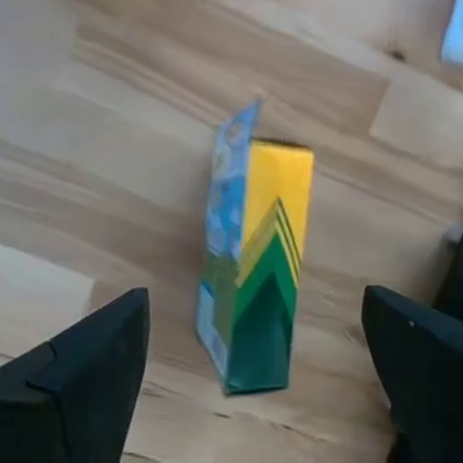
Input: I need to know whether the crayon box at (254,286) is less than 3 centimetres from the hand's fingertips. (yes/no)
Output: No
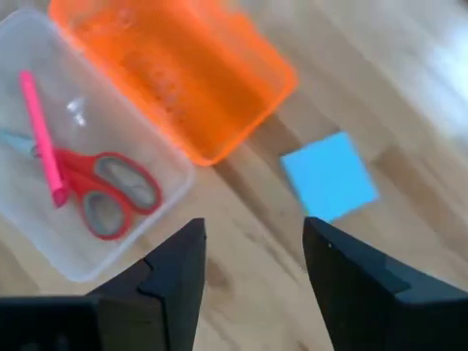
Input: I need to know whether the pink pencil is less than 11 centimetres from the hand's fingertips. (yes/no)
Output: No
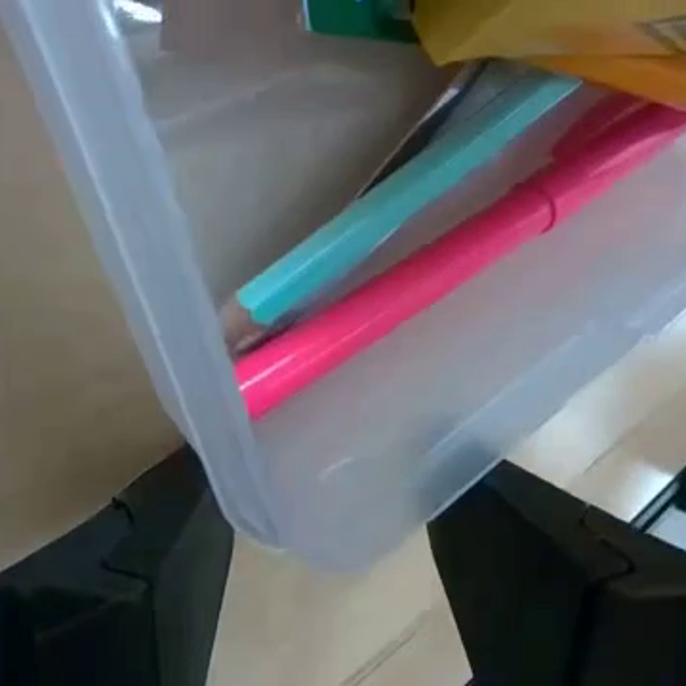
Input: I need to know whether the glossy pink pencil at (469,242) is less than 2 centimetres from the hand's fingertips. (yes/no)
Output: No
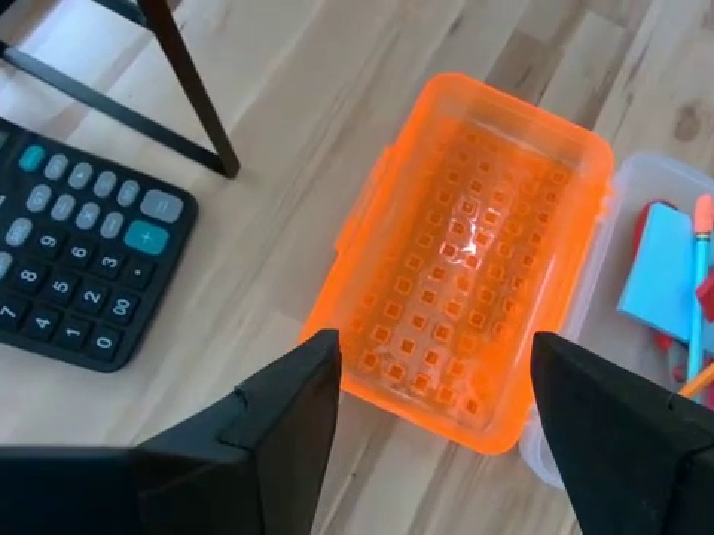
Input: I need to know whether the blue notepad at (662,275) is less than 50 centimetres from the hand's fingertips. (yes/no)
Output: Yes
